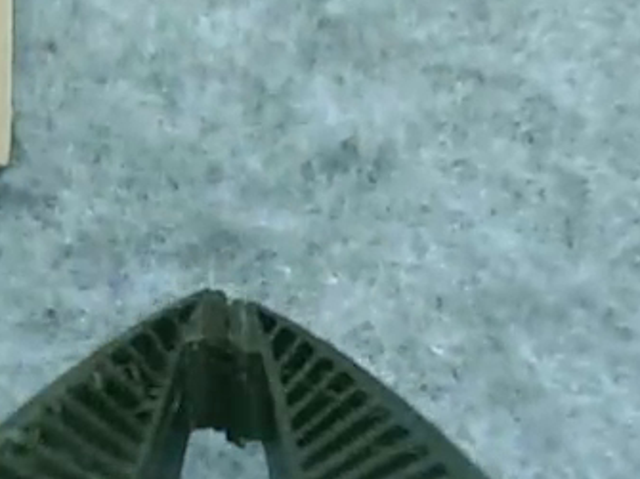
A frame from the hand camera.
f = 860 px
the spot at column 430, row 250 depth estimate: 13.8 centimetres.
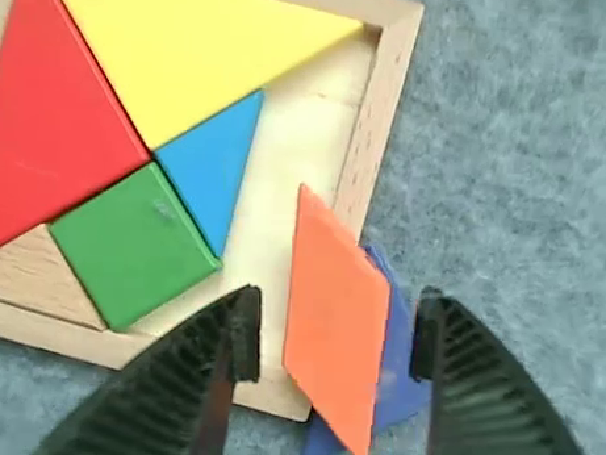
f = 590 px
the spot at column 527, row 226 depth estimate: 17.1 centimetres.
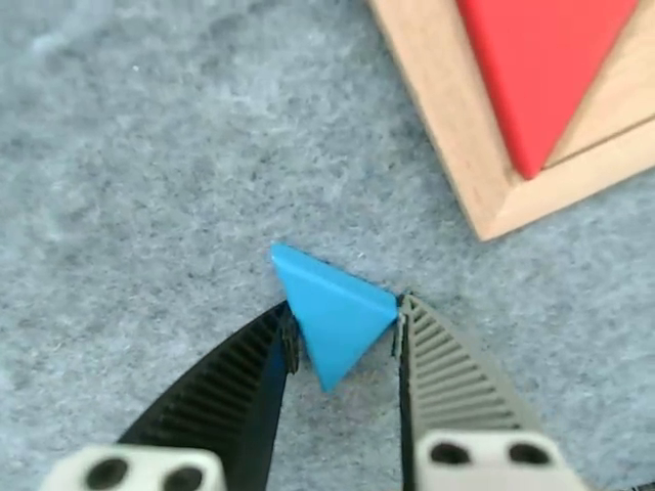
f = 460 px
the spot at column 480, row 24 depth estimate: 7.6 centimetres.
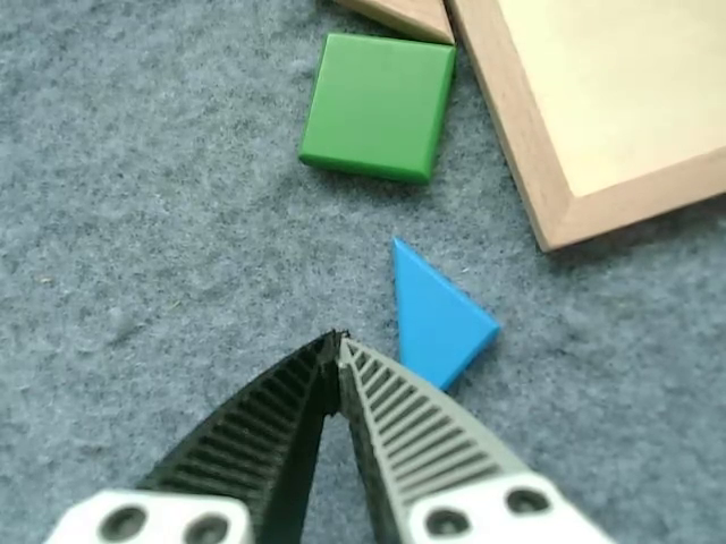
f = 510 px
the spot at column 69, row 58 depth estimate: 16.0 centimetres.
